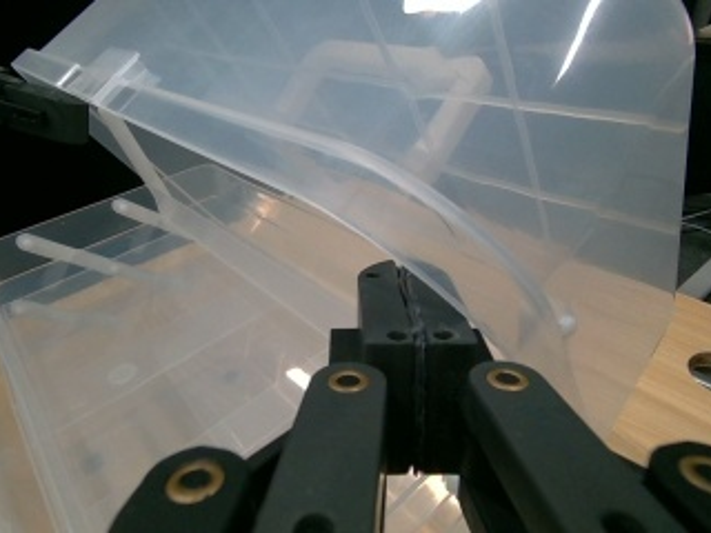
how far between the spot at (x=536, y=403) and the spot at (x=474, y=265)
I need it in centimetres.
Answer: 3.1 centimeters
Please report the distance between the lens and the spot at (x=29, y=489). I need it in centimetres.
Answer: 25.5 centimeters
How much greater is the camera distance to the spot at (x=409, y=307) than to the spot at (x=327, y=405)? I need it in centimetres.
Answer: 2.8 centimeters
Give the depth of the spot at (x=474, y=265) relative to the camera. I need it in centimetres.
Answer: 8.8 centimeters
Compare the depth of the spot at (x=363, y=387) and the spot at (x=685, y=274); which is closer to the camera?
Answer: The spot at (x=363, y=387)
